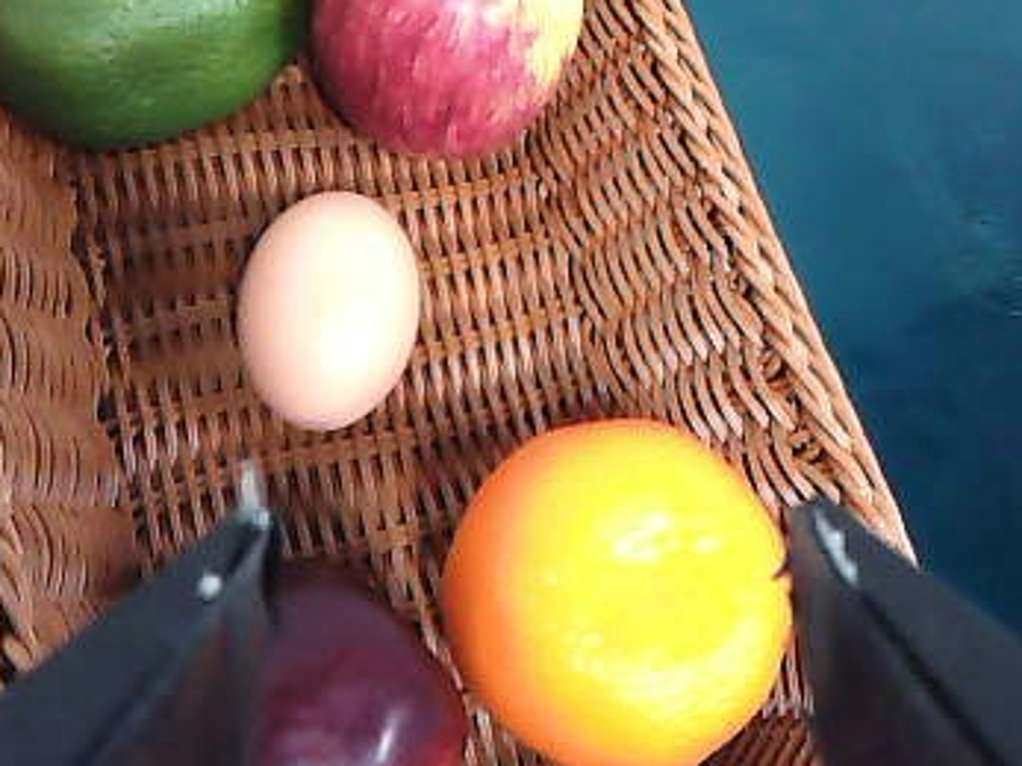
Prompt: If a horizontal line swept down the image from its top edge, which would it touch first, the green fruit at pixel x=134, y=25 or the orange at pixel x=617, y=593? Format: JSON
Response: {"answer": "the green fruit"}

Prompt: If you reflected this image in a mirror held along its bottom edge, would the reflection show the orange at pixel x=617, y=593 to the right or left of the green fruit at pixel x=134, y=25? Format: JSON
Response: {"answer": "right"}

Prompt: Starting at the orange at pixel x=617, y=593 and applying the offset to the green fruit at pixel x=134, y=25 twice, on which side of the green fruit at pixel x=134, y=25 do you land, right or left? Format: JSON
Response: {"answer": "left"}

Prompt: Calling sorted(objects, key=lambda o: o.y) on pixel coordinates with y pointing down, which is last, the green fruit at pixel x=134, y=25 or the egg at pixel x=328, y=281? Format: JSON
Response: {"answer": "the egg"}

